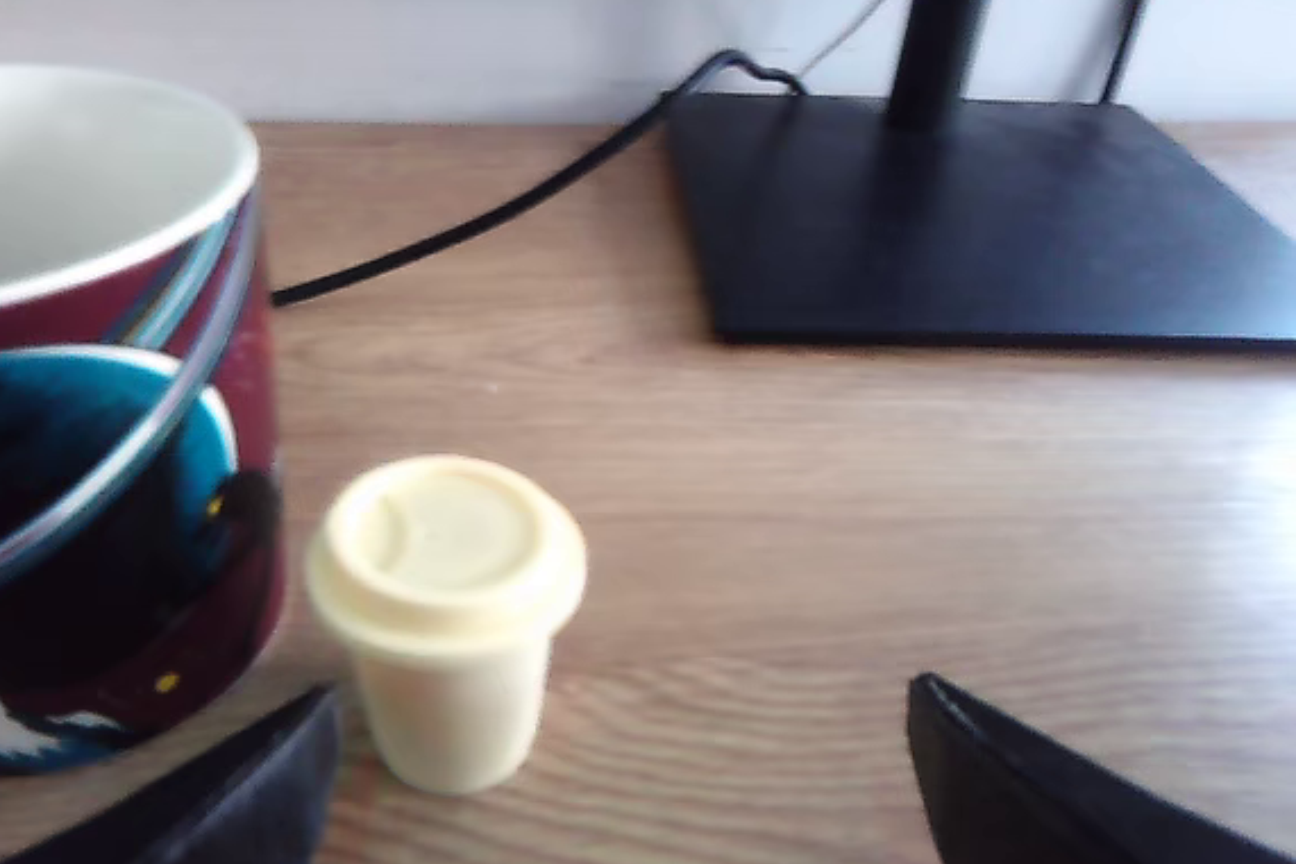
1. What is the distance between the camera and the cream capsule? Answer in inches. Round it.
5 in
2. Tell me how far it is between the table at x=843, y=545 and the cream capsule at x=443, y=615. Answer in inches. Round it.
4 in
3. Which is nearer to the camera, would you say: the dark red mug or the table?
the dark red mug
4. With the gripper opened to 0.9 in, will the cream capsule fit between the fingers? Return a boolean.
false
